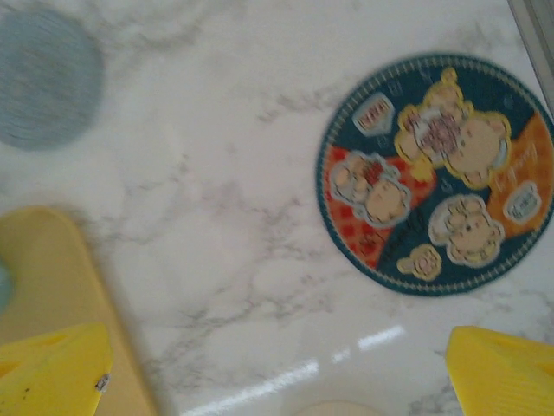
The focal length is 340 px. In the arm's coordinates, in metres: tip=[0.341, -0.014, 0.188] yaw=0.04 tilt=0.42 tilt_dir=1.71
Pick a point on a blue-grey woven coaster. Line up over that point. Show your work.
Blue-grey woven coaster: pixel (50, 61)
Where the gripper would land: (289, 253)
Error right in the image ≈ -0.186 m
Error up in the image ≈ 0.149 m
Image right, in the arm's axes = (cos(yaw), sin(yaw)) = (cos(0.04), sin(0.04)) = (0.999, 0.040)
Image up, in the arm's axes = (-sin(yaw), cos(yaw)) = (-0.040, 0.999)
Move = error right × image right + error up × image up = -0.186 × (0.999, 0.040) + 0.149 × (-0.040, 0.999) = (-0.192, 0.141) m
New position = tip + move = (0.341, -0.014) + (-0.192, 0.141) = (0.149, 0.127) m
Length of the move = √((-0.192)² + 0.141²) = 0.238 m
Lined up before the move (within 0.02 m)? 0.238 ≥ 0.02, so no
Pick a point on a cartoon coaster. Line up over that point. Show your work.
Cartoon coaster: pixel (435, 159)
Where the gripper would land: (289, 253)
Error right in the image ≈ 0.110 m
Error up in the image ≈ 0.073 m
Image right, in the arm's axes = (cos(yaw), sin(yaw)) = (cos(0.04), sin(0.04)) = (0.999, 0.040)
Image up, in the arm's axes = (-sin(yaw), cos(yaw)) = (-0.040, 0.999)
Move = error right × image right + error up × image up = 0.110 × (0.999, 0.040) + 0.073 × (-0.040, 0.999) = (0.107, 0.077) m
New position = tip + move = (0.341, -0.014) + (0.107, 0.077) = (0.448, 0.063) m
Length of the move = √(0.107² + 0.077²) = 0.132 m
Lined up before the move (within 0.02 m)? 0.132 ≥ 0.02, so no
